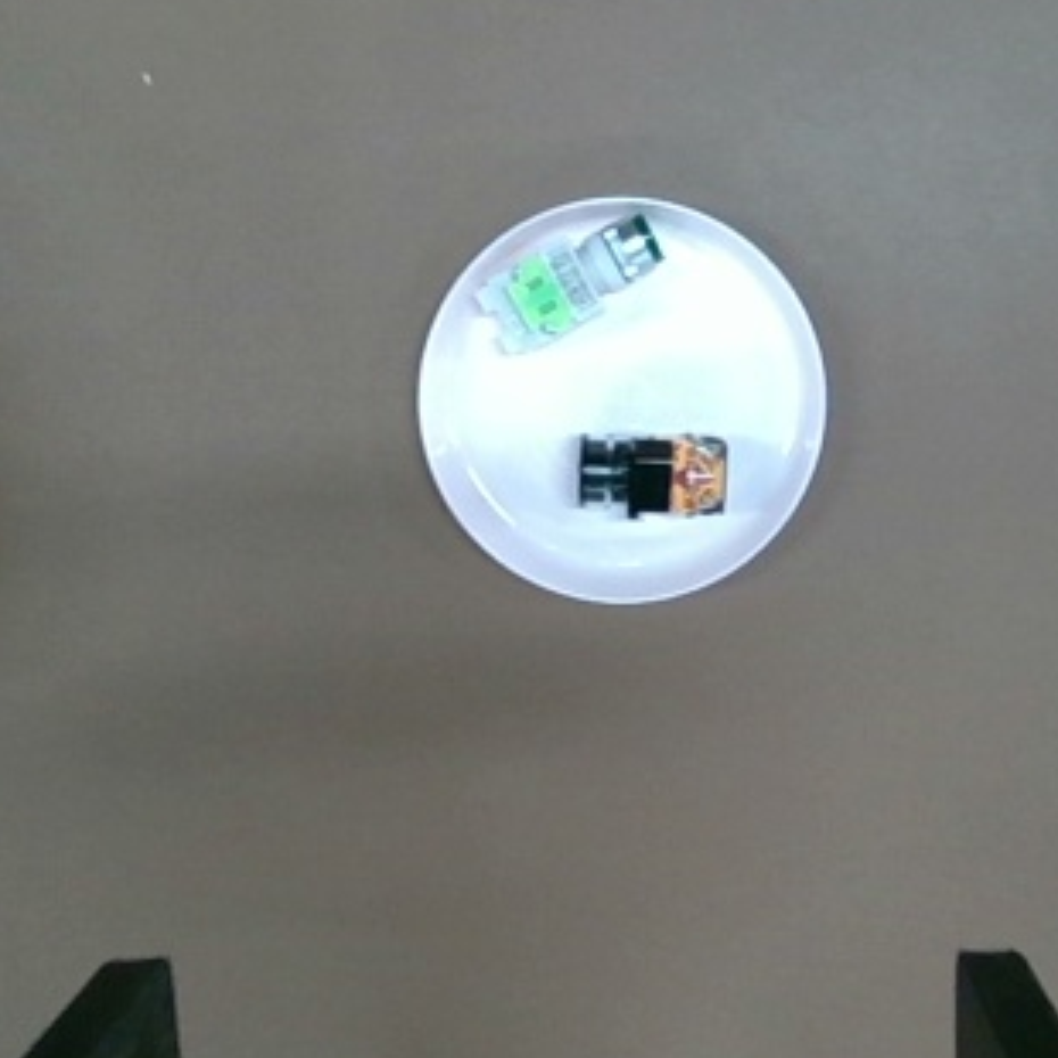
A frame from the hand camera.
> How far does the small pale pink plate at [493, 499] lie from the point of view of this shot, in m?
That's 0.618 m.
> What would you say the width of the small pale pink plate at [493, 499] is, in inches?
roughly 7.3 in
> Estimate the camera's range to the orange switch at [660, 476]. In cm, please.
Roughly 59.5 cm.
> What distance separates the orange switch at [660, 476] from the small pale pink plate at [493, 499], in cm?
Close to 8.2 cm.
